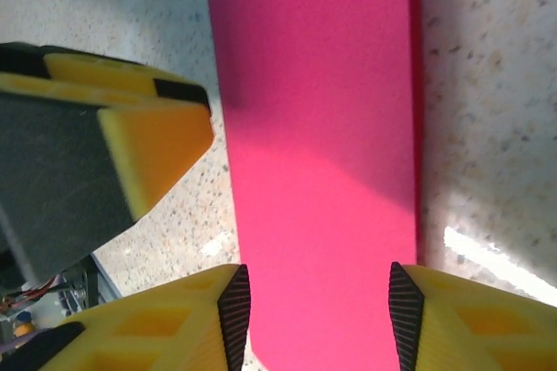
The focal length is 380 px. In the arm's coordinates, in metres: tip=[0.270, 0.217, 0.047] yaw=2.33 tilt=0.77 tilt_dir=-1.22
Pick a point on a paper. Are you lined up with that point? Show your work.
Paper: at (318, 98)
Going straight down, the gripper lands at: (395, 236)
Offset right in the picture ≈ -0.028 m
Offset up in the picture ≈ 0.042 m
Picture right, in the arm's axes = (cos(yaw), sin(yaw)) = (cos(2.33), sin(2.33)) = (-0.688, 0.725)
Picture up, in the arm's axes = (-sin(yaw), cos(yaw)) = (-0.725, -0.688)
Move = offset right · picture right + offset up · picture up = -0.028 · (-0.688, 0.725) + 0.042 · (-0.725, -0.688) = (-0.011, -0.049) m
New position = tip + move = (0.270, 0.217) + (-0.011, -0.049) = (0.259, 0.168) m
Length of the move = √((-0.011)² + (-0.049)²) = 0.050 m
Lined up (within 0.02 m)? 0.050 ≥ 0.02, so no
